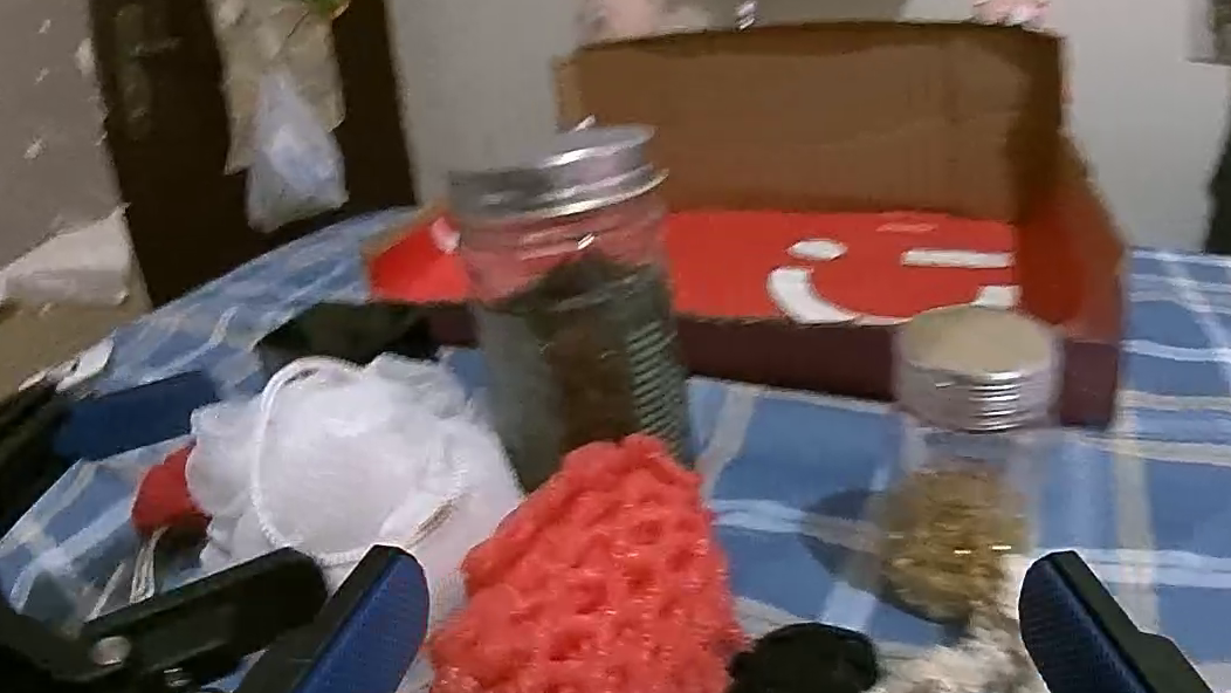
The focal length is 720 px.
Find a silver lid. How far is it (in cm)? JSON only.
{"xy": [592, 165], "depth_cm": 16.5}
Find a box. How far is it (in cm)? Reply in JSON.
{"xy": [885, 118], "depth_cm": 47.4}
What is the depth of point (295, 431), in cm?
14.4
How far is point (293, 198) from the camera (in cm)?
123.8
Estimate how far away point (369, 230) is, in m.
0.635
